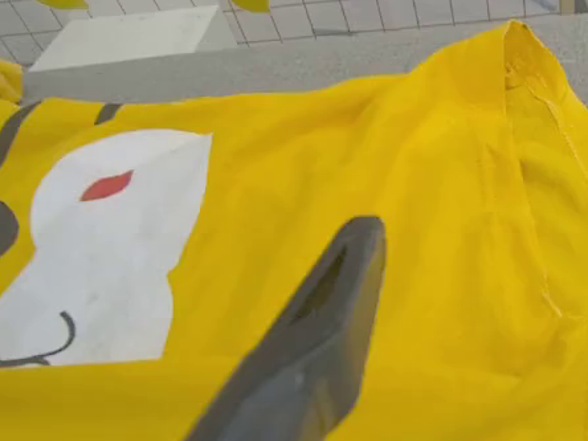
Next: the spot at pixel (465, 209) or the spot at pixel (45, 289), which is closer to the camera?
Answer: The spot at pixel (465, 209).
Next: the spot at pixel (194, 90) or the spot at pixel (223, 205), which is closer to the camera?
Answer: The spot at pixel (223, 205).
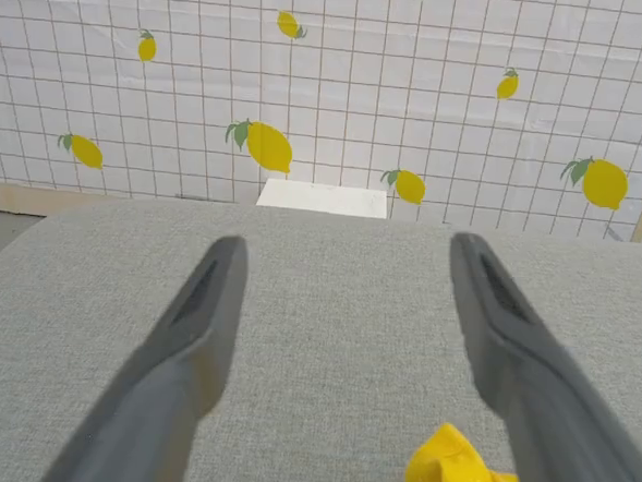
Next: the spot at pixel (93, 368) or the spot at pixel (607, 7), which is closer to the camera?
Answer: The spot at pixel (93, 368).
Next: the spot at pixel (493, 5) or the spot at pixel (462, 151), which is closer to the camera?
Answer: The spot at pixel (493, 5).
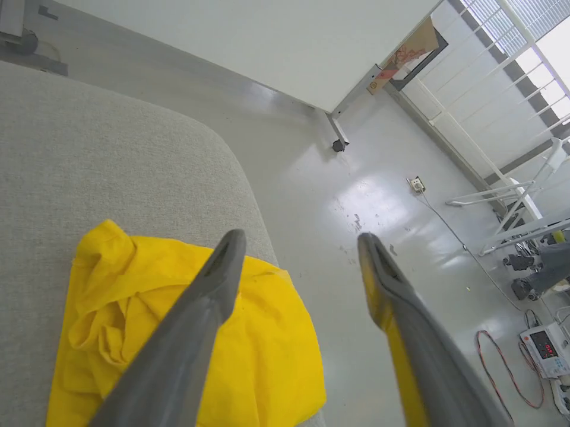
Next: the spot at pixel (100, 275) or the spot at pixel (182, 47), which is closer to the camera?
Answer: The spot at pixel (100, 275).
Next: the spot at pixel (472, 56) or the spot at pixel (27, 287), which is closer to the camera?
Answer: The spot at pixel (27, 287).
